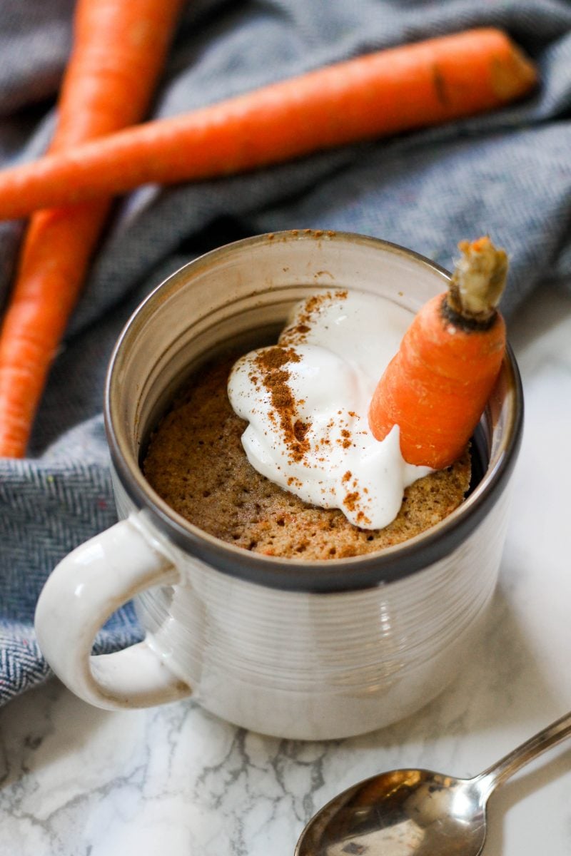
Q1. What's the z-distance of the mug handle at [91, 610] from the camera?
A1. 305 mm

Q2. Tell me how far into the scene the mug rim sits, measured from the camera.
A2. 294 mm

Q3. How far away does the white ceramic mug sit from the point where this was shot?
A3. 301 mm

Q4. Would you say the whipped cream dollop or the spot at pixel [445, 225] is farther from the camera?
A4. the spot at pixel [445, 225]

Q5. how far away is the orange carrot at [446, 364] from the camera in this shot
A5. 320 mm

